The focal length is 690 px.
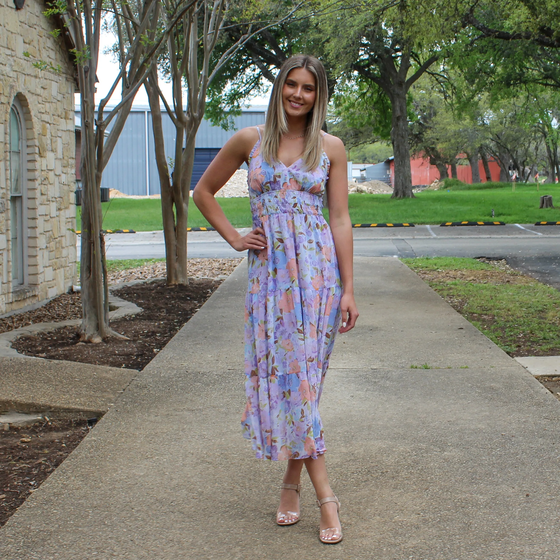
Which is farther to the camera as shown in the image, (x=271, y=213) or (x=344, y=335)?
(x=344, y=335)

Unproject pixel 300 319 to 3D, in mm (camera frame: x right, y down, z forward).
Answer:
(86, 162, 2848)

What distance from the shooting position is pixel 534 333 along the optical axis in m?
6.71

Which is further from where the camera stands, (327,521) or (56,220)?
(56,220)

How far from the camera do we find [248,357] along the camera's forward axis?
2936mm

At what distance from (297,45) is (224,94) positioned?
4957 millimetres

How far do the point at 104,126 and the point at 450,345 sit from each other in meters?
3.71

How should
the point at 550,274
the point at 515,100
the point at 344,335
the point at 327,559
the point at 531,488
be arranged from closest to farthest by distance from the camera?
1. the point at 327,559
2. the point at 531,488
3. the point at 344,335
4. the point at 550,274
5. the point at 515,100

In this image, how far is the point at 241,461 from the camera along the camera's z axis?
364 cm

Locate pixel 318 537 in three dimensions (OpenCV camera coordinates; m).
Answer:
(0.16, 1.06, 2.84)

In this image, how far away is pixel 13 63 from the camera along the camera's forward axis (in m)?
7.96

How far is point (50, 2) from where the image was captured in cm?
870

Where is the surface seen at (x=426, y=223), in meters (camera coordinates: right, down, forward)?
(4.59, -1.76, 21.62)

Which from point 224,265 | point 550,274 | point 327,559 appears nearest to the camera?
point 327,559

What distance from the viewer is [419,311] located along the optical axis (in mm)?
7723

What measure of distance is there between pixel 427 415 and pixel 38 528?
7.74ft

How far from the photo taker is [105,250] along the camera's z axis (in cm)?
673

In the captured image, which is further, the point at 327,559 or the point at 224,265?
the point at 224,265

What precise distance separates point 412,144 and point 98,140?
2139 inches

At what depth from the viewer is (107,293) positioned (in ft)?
21.5

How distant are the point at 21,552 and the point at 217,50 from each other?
81.7 ft

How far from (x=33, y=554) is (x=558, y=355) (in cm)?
461

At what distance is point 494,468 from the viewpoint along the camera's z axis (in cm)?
346
